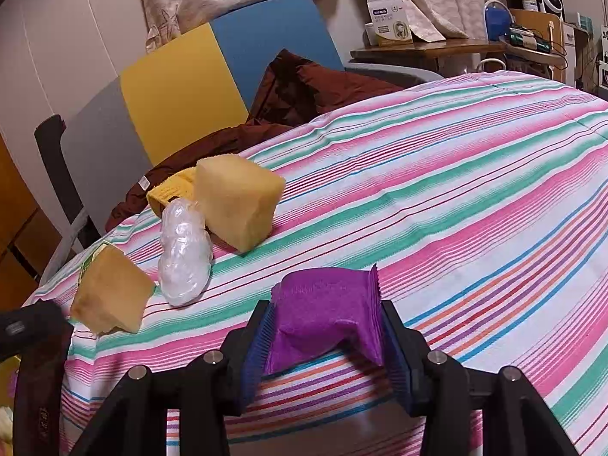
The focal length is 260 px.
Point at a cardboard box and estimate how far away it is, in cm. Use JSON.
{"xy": [388, 13], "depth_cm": 77.5}
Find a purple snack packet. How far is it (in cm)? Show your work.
Pixel: (323, 307)
Edges: (276, 322), (380, 315)
Apparent size = sqrt((380 - 276)^2 + (322 - 315)^2) = 104 px
Physical size ≈ 4.3 cm
Depth = focal length * physical size / apparent size = 260 * 4.3 / 104 = 10.8 cm
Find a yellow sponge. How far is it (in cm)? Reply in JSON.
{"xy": [237, 194], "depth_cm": 16.9}
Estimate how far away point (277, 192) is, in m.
0.174
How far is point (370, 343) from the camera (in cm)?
9.6
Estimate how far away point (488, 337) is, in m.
0.100
